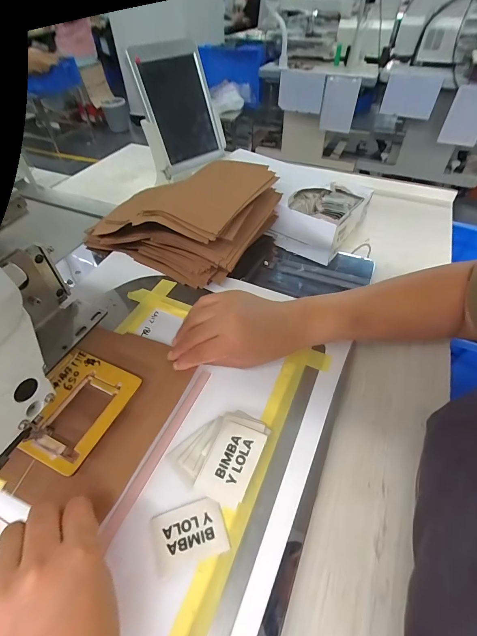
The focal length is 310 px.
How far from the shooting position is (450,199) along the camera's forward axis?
2.073 feet

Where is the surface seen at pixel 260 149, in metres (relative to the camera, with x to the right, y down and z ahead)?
(0.185, -1.408, 2.629)

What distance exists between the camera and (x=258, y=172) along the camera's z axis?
545 mm

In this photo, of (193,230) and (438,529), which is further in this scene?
(193,230)

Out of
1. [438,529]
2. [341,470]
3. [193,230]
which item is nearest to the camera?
[438,529]

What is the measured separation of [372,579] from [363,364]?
21.3 cm

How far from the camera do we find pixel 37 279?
0.35m

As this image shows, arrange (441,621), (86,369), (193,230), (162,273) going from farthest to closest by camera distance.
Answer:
(162,273) → (193,230) → (86,369) → (441,621)

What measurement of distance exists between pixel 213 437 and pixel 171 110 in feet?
1.94

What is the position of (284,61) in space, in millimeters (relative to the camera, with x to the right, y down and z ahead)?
(301, -1697, 2072)

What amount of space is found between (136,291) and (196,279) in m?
0.09

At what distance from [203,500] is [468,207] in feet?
9.08

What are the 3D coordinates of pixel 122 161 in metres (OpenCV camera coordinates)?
(-0.281, -0.379, 0.759)

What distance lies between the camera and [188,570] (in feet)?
0.79

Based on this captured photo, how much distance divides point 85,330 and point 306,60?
107.26 inches

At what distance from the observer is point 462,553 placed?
172 millimetres

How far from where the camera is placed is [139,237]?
0.45 m

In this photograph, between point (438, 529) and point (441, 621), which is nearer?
point (441, 621)

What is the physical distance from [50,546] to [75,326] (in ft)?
0.76

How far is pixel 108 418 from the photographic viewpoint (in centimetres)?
30.6

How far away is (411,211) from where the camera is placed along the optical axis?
2.066 feet

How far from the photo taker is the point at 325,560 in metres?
0.26
